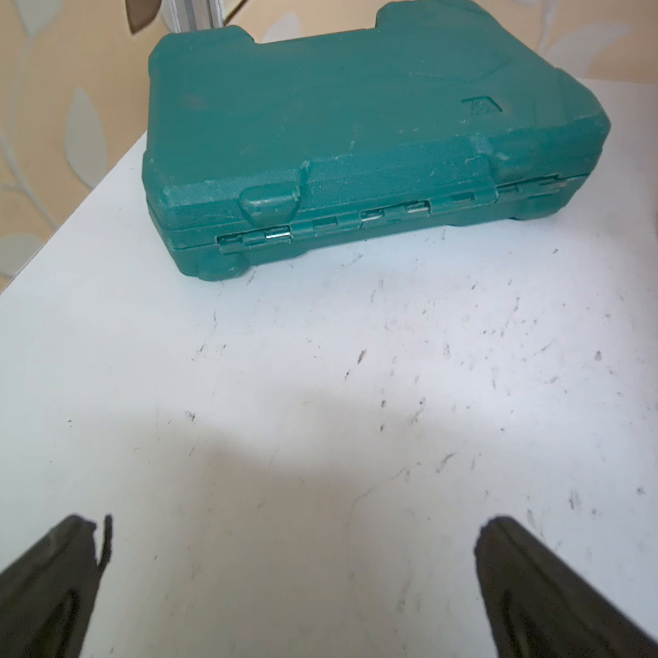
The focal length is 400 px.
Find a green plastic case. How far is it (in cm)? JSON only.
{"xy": [369, 133], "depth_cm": 20.1}
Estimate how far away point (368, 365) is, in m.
0.187
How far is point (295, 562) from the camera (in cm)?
14.3
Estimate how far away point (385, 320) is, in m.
0.202
